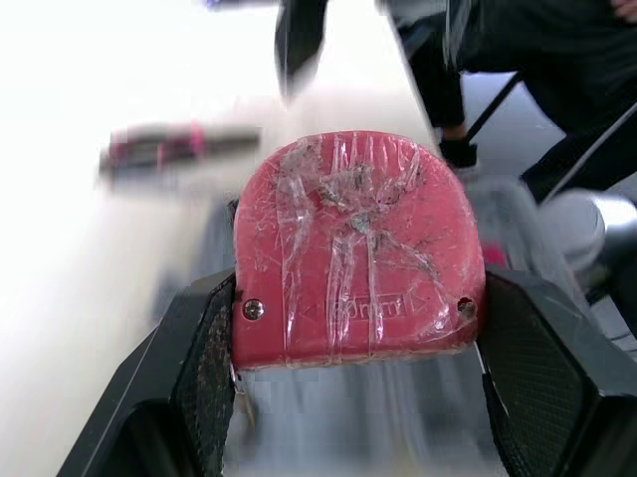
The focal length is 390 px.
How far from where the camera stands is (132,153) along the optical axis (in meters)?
0.363

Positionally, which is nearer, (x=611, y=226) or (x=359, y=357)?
(x=359, y=357)

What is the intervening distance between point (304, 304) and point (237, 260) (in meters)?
0.019

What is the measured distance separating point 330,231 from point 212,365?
0.128 ft

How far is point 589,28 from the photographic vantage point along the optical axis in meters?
0.860

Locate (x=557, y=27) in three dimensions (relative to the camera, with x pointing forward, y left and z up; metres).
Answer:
(0.882, -0.540, 0.498)

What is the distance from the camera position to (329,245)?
0.089 meters

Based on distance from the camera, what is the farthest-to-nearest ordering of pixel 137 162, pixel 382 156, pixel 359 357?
pixel 137 162 → pixel 382 156 → pixel 359 357

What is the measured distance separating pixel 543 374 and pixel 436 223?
3.9 centimetres

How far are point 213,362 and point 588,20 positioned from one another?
1.122 metres

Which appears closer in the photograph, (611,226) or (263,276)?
(263,276)

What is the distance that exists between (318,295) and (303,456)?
0.144 m

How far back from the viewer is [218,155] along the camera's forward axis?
353mm

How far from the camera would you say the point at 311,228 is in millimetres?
91

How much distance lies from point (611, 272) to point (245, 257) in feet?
1.358

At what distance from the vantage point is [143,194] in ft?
1.085

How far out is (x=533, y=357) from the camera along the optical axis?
6.8cm

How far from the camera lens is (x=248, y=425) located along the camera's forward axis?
0.200 meters

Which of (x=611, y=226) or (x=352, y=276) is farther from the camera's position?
(x=611, y=226)

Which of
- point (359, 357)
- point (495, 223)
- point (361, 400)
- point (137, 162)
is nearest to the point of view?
point (359, 357)

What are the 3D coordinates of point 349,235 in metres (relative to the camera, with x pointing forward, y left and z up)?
(0.090, -0.006, 0.002)

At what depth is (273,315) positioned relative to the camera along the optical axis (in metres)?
0.083

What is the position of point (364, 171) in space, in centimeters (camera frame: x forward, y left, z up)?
(9.7, -1.0, 1.8)
